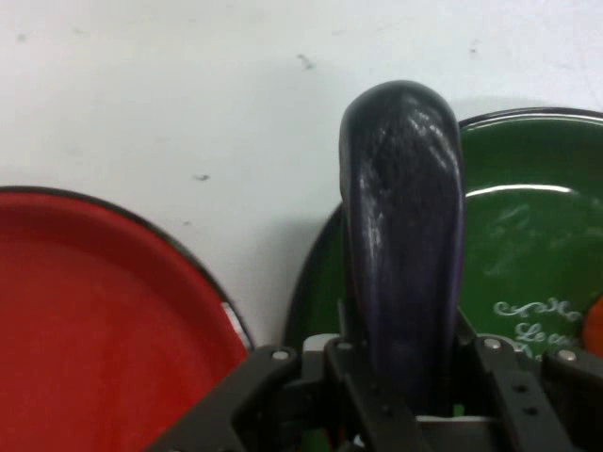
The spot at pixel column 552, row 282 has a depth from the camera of 10.6 in.
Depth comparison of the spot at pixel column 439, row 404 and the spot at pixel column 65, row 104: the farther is the spot at pixel column 65, row 104.
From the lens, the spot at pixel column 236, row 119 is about 11.5 in away.
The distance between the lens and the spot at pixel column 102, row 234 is 10.3 in.
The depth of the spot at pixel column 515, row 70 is 11.4 in.
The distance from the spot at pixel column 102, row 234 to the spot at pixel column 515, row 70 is 8.5 in.
